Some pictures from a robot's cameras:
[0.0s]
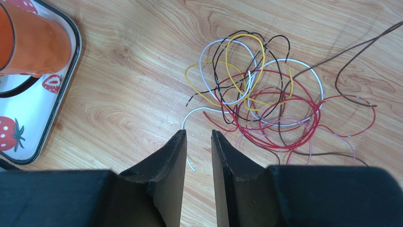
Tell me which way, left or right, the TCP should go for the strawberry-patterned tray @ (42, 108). Left.
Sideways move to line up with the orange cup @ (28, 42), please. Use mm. Left by 207 millimetres.
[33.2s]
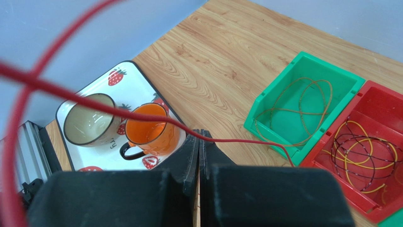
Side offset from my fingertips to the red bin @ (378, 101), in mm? Right by 304 millimetres.
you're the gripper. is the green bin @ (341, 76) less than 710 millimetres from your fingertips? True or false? True.
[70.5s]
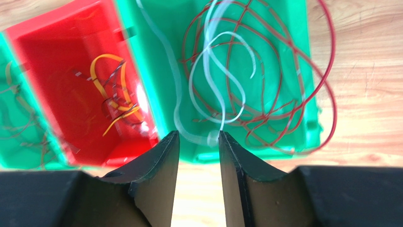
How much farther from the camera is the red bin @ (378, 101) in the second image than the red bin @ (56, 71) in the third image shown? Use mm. 129 millimetres.
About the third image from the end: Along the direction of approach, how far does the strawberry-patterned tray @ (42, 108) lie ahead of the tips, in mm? 136 millimetres.
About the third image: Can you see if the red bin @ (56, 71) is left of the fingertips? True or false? True.
